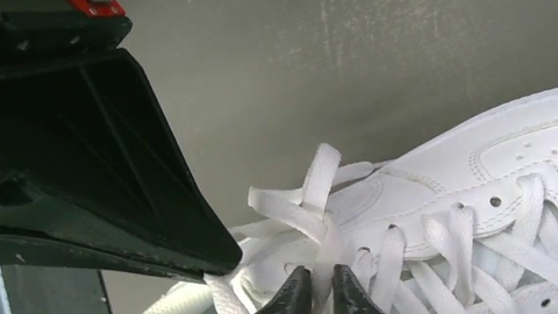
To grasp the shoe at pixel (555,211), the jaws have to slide right.
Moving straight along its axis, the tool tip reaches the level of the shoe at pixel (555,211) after 0.024 meters.
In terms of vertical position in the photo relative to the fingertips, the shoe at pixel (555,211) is further up.
